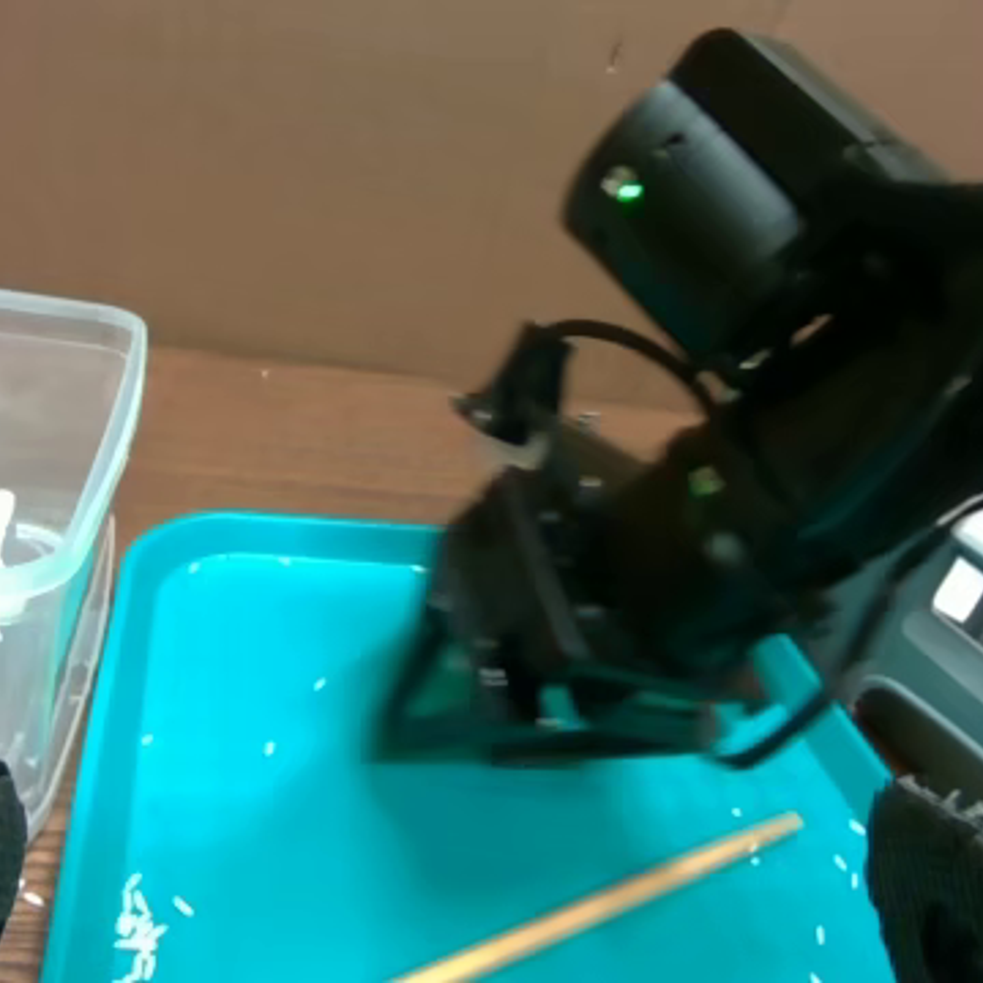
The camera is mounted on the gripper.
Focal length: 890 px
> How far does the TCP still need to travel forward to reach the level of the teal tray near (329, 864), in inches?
5.0 inches.
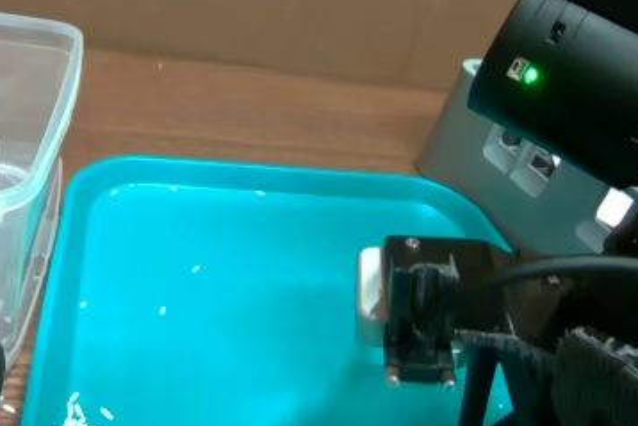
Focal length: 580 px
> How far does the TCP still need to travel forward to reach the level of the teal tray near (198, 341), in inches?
6.0 inches.
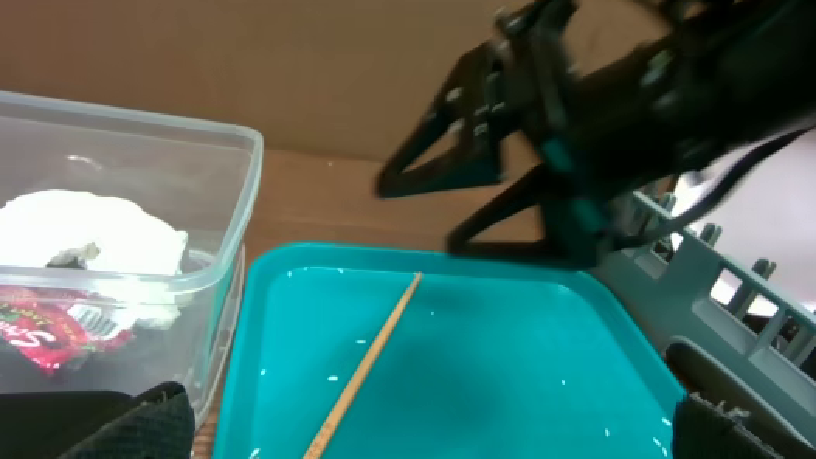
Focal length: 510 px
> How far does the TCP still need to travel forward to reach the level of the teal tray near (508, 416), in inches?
6.4 inches.
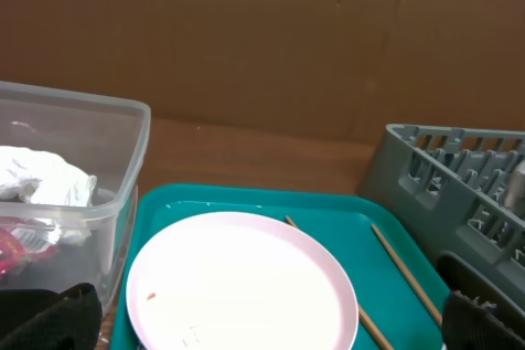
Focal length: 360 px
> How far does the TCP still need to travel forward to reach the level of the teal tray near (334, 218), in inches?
11.9 inches.
